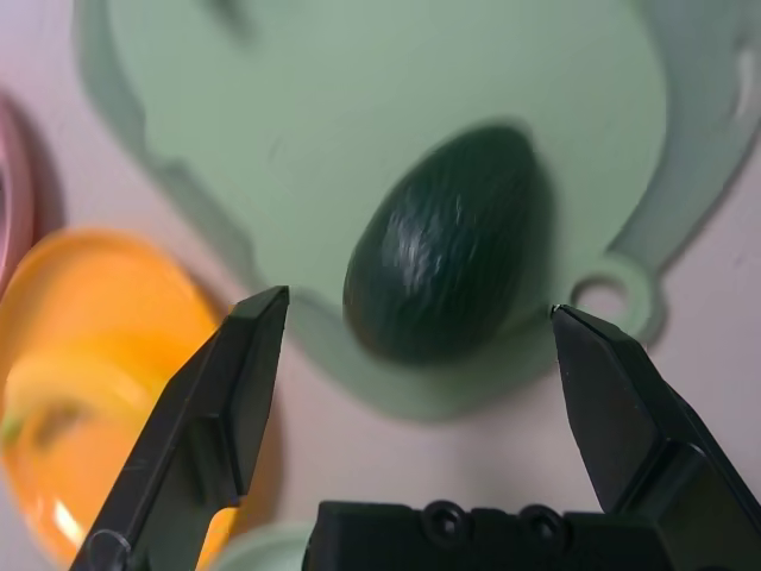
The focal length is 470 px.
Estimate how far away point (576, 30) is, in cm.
17.3
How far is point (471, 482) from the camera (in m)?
0.201
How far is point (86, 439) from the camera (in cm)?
30.2
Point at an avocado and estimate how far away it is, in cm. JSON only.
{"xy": [448, 244], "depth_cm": 14.7}
